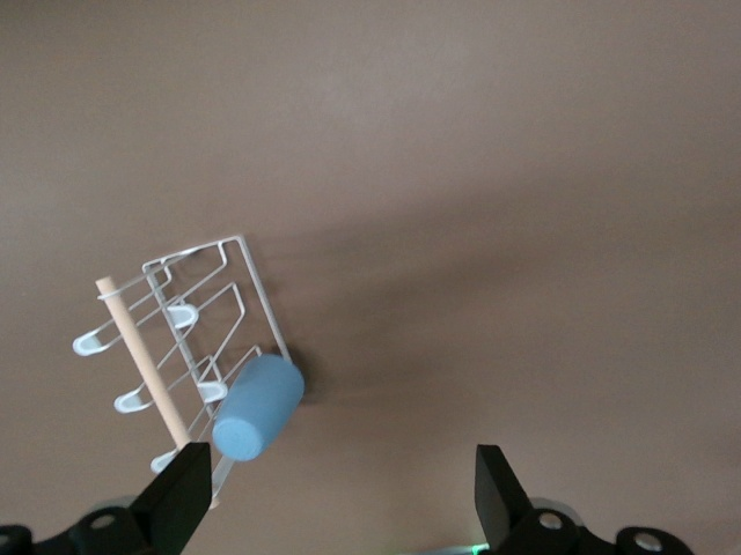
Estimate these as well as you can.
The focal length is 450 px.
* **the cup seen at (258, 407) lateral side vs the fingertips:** left
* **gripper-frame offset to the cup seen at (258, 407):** left 11.0 cm, then down 9.3 cm, then forward 29.2 cm
